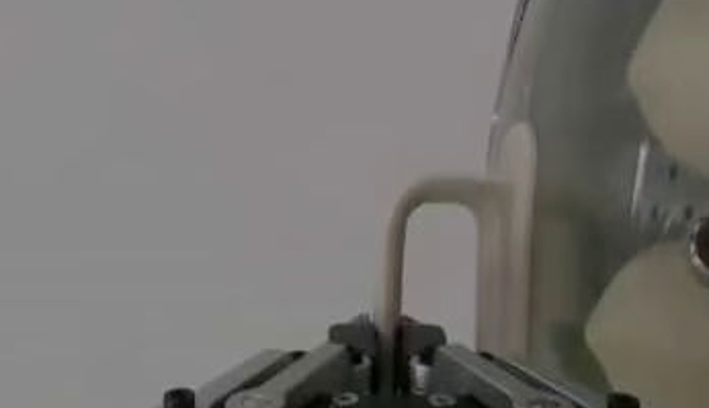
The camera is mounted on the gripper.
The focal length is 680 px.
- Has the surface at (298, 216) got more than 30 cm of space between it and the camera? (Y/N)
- Y
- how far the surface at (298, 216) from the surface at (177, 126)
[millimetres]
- 113 mm
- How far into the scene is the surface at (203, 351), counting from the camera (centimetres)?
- 50.3 cm
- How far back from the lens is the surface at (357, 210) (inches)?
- 20.1 in
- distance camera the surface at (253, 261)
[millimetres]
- 506 mm
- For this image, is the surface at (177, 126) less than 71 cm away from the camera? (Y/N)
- Y
